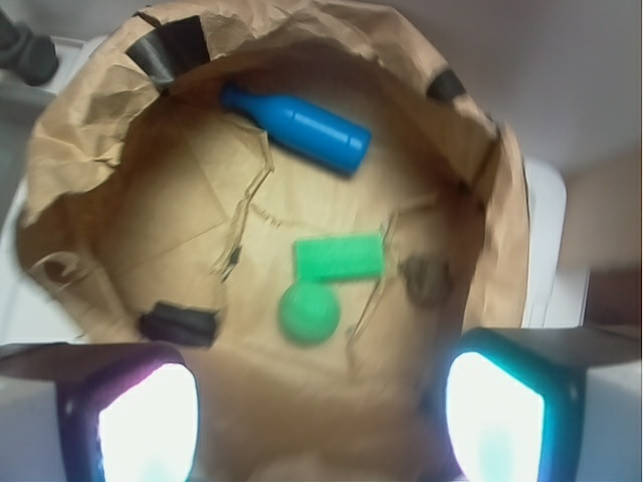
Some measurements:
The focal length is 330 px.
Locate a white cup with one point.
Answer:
No white cup in view
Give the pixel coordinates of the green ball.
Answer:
(308, 316)
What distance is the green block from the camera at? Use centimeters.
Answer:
Approx. 23.2 cm
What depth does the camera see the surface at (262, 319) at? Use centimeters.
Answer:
Approx. 23.5 cm
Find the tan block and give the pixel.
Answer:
Not visible
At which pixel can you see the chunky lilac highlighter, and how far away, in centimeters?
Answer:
No chunky lilac highlighter in this image
